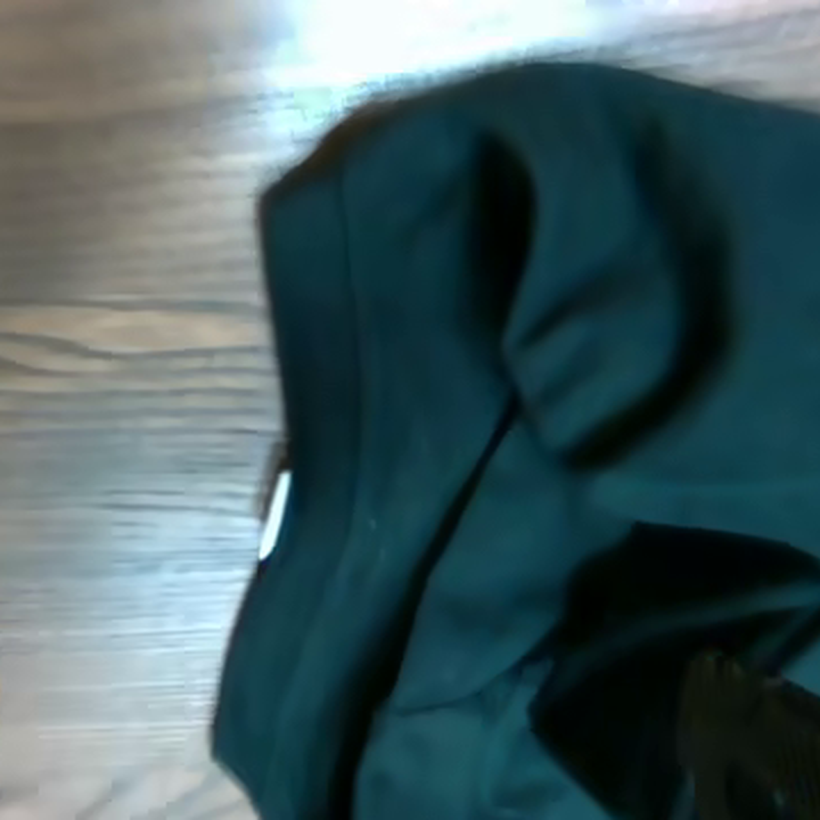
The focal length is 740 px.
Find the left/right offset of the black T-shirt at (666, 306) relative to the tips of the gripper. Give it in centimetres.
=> Around 8.7 cm to the right.
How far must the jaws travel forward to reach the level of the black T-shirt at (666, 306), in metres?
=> Approx. 0.112 m.
